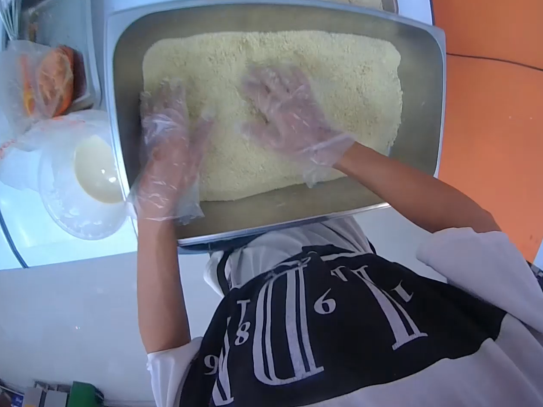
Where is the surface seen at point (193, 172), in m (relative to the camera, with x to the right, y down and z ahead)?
(-0.100, -0.038, 0.326)

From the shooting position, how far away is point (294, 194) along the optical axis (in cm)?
44.3

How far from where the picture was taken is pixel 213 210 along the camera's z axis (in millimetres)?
410

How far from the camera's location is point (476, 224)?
26.1cm

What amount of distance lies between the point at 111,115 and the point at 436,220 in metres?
0.426

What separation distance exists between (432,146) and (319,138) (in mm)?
225

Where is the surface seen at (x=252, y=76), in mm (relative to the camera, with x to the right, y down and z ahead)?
(-34, -206, 393)

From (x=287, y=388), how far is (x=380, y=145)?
48.3 centimetres

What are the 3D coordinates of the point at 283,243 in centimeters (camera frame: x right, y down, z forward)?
(2.2, 7.2, 46.9)

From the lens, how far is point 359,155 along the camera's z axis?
35.6 cm

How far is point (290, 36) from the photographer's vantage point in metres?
0.386

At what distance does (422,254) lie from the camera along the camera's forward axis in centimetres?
24.0

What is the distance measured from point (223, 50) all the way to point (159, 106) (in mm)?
145

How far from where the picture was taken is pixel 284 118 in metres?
0.373

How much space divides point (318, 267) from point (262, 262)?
15.4cm

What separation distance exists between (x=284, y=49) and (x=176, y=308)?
1.454ft

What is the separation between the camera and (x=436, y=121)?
0.390 metres

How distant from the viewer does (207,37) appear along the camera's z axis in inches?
14.15
